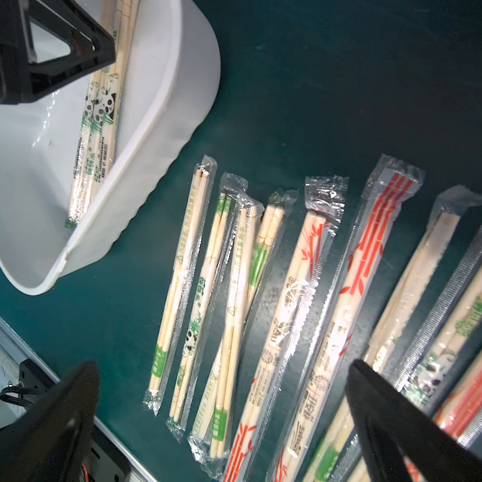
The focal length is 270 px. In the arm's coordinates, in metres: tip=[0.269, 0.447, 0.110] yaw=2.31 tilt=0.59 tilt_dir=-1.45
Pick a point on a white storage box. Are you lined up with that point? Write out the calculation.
White storage box: at (14, 143)
Going straight down, the gripper lands at: (287, 294)
Offset right in the picture ≈ -0.253 m
Offset up in the picture ≈ 0.103 m
Picture right, in the arm's axes = (cos(yaw), sin(yaw)) = (cos(2.31), sin(2.31)) = (-0.674, 0.739)
Picture up, in the arm's axes = (-sin(yaw), cos(yaw)) = (-0.739, -0.674)
Move = offset right * picture right + offset up * picture up = -0.253 * (-0.674, 0.739) + 0.103 * (-0.739, -0.674) = (0.094, -0.256) m
Target = tip + move = (0.269, 0.447) + (0.094, -0.256) = (0.363, 0.191) m
Length of the move = sqrt(0.094^2 + (-0.256)^2) = 0.273 m
Lined up (within 0.02 m)? 0.273 >= 0.02, so no
